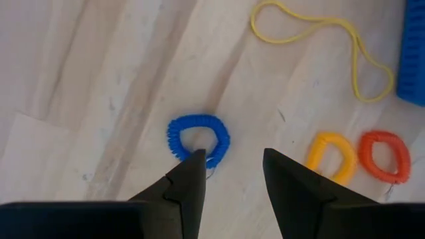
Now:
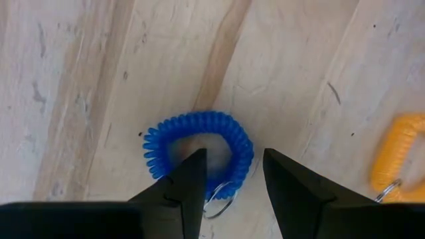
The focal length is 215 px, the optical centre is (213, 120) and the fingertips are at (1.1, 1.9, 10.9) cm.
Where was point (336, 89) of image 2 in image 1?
[282, 114]
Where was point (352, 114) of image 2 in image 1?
[293, 129]
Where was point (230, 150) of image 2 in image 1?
[217, 139]
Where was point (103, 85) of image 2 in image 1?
[148, 103]
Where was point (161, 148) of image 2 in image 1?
[177, 133]
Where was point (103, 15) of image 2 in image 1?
[154, 64]
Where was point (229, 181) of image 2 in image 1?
[213, 157]
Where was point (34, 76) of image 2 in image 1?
[111, 94]
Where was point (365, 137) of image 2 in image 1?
[300, 144]
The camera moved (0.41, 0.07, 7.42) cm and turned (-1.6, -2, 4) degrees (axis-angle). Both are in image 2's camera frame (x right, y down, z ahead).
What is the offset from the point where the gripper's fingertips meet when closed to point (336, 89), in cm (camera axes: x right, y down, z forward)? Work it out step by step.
Same point in image 1: (282, 114)
Lens distortion: small
Corrected for the turn = (282, 114) rotated by (1.6, 2, -4) degrees = (290, 103)
Disparity in x = 290 - 336 = -46 px
Pixels from centre = 290 - 213 = 77 px
Depth = (focal length × move right - pixels from centre × move ahead) / disparity = (215 × 0.41 - 77 × 7.42) / (-46) = (88.15 - 571.34) / (-46) = -483.19 / (-46) = 10.5 cm
Right of the camera = (x - centre x) × depth / focal length = (336 - 213) × 10.5 / 215 = 6.0 cm
Down from the camera = (y - centre y) × depth / focal length = (89 - 120) × 10.5 / 215 = -1.5 cm
Offset = (right, down, depth) - fingertips = (6.0, -1.5, 10.5) - (1.1, 1.9, 10.9) = (4.9, -3.4, -0.4) cm
Between the fingers? no
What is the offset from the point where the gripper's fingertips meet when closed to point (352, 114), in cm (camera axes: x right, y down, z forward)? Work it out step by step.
Same point in image 1: (293, 129)
Lens distortion: small
Corrected for the turn = (293, 129) rotated by (1.6, 2, -4) degrees = (302, 117)
Disparity in x = 302 - 352 = -50 px
Pixels from centre = 302 - 213 = 89 px
Depth = (focal length × move right - pixels from centre × move ahead) / disparity = (215 × 0.41 - 89 × 7.42) / (-50) = (88.15 - 660.38) / (-50) = -572.23 / (-50) = 11.4 cm
Right of the camera = (x - centre x) × depth / focal length = (352 - 213) × 11.4 / 215 = 7.4 cm
Down from the camera = (y - centre y) × depth / focal length = (114 - 120) × 11.4 / 215 = -0.3 cm
Offset = (right, down, depth) - fingertips = (7.4, -0.3, 11.4) - (1.1, 1.9, 10.9) = (6.3, -2.2, 0.5) cm
Between the fingers? no
